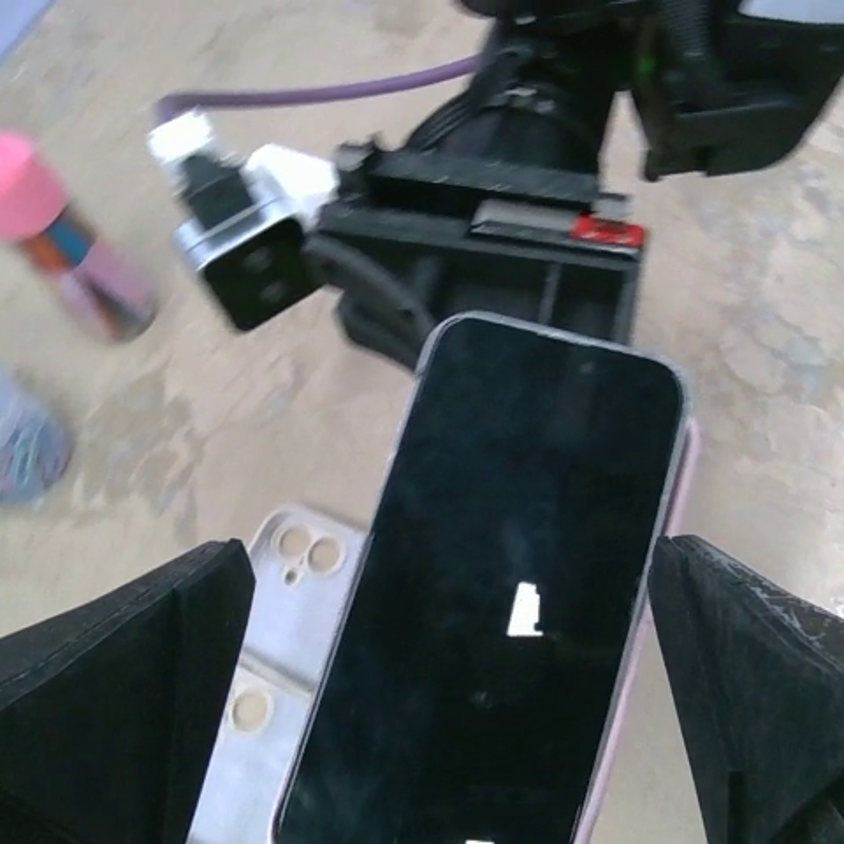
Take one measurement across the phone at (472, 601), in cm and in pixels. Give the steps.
Physical span ~ 6.8 cm
Endpoints: (360, 570), (633, 646)
Span in pixels = sqrt((633 - 360)**2 + (646 - 570)**2) = 283 px
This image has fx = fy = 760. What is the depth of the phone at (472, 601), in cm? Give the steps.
Distance from the camera = focal length * physical span / span in pixels = 760 * 6.8 / 283 = 18.3 cm
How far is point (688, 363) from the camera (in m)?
0.400
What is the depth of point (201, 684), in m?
0.123
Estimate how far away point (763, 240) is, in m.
0.431
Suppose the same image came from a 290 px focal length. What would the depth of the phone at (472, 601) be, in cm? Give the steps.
Distance from the camera = focal length * physical span / span in pixels = 290 * 6.8 / 283 = 7.0 cm
